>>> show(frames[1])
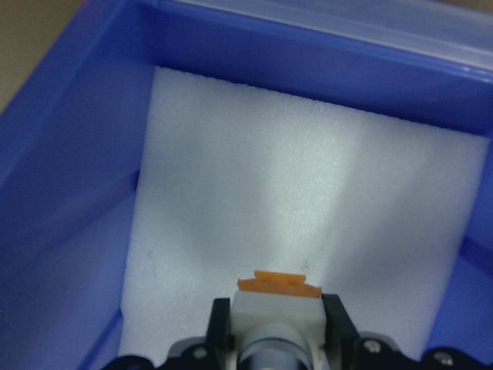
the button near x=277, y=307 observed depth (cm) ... 14.4
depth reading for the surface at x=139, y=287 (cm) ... 22.3
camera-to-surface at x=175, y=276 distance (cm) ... 22.1
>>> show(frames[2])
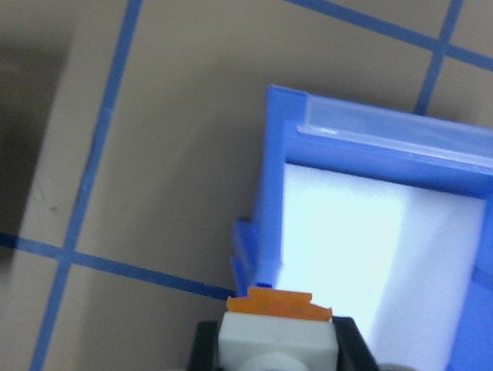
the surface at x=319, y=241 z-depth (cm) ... 34.9
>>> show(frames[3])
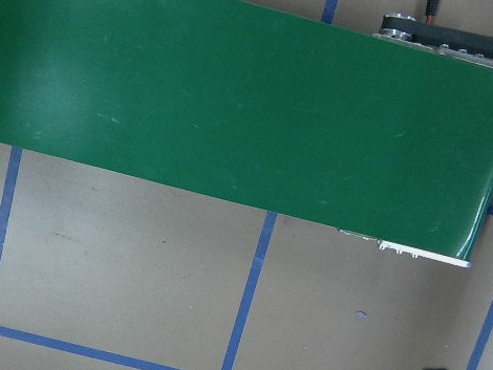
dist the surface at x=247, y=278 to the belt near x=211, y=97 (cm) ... 18.4
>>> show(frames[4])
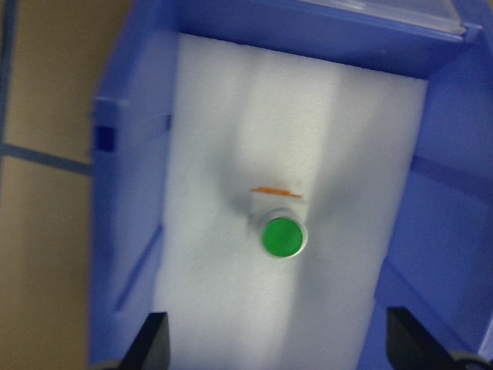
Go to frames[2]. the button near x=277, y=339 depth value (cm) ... 13.8
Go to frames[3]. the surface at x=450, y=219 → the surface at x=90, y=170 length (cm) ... 31.7
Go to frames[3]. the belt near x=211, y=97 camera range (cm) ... 37.5
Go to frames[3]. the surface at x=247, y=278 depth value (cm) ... 46.7
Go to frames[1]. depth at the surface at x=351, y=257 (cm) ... 21.8
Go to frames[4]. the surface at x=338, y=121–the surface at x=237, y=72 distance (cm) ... 8.4
